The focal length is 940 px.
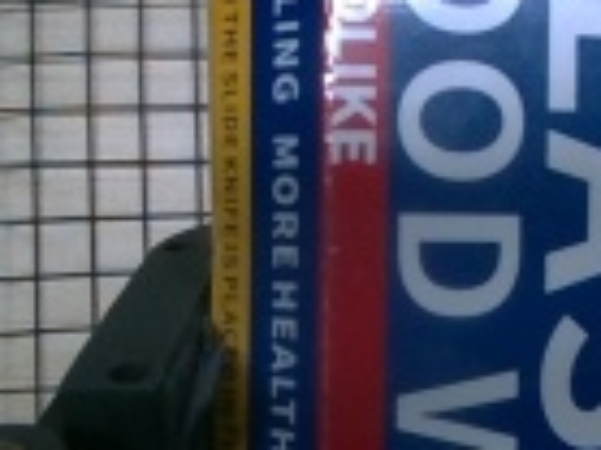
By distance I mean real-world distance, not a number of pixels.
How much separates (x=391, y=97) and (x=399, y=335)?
0.75 inches

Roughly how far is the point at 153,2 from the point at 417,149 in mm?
167

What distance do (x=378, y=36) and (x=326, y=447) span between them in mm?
33

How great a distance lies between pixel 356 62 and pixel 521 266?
0.021m

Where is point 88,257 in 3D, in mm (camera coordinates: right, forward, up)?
(-49, 227, -8)

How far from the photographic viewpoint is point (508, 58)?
0.247ft

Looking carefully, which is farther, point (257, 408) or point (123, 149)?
point (123, 149)

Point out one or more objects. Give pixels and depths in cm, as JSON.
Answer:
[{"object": "wrap box", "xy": [529, 227], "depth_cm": 7.5}]

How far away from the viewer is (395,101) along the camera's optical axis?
75mm

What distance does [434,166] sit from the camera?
0.075 meters

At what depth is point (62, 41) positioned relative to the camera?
0.750ft

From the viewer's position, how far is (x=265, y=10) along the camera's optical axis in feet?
0.253

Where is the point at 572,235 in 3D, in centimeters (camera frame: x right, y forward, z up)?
(2.2, 7.5, -0.1)

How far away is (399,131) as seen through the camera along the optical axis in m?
0.075

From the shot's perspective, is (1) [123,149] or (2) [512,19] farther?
(1) [123,149]

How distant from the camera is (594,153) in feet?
0.249

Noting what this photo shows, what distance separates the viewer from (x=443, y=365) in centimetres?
7.5
